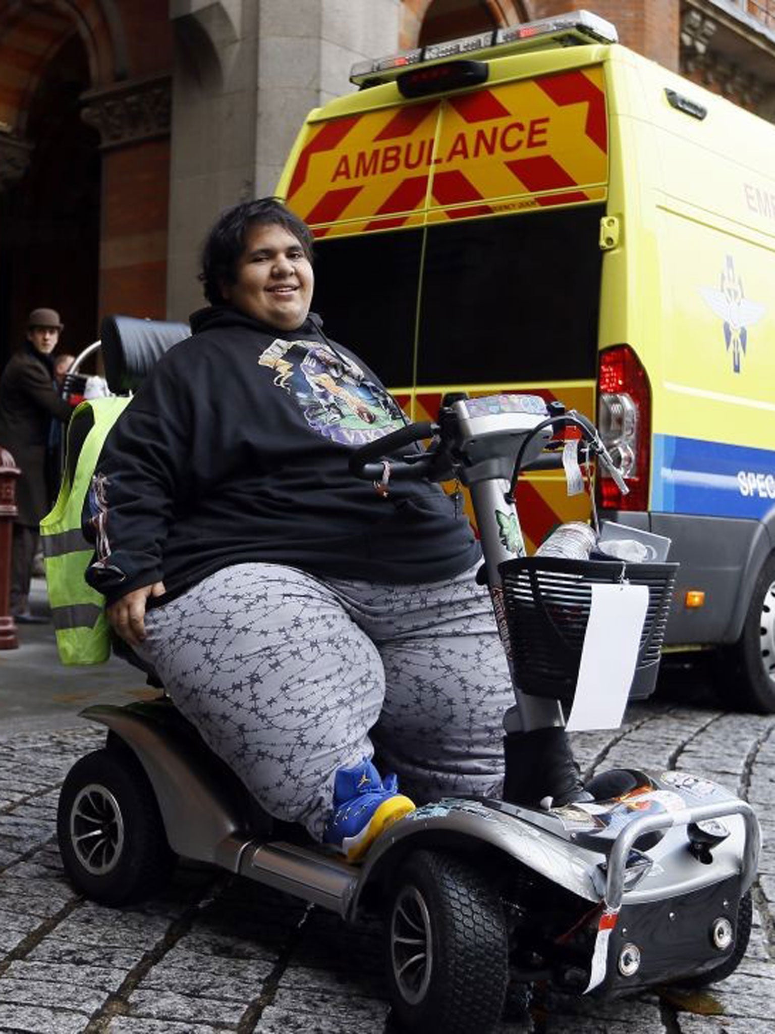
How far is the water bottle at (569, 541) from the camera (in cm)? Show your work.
Edges: (540, 545), (595, 548)
Physical size ≈ 9.8 cm
Apparent size = sqrt((595 - 540)^2 + (548 - 545)^2) = 55 px
Focal length ≈ 1600 px
Distance = focal length * physical size / apparent size = 1600 * 9.8 / 55 = 285.1 cm
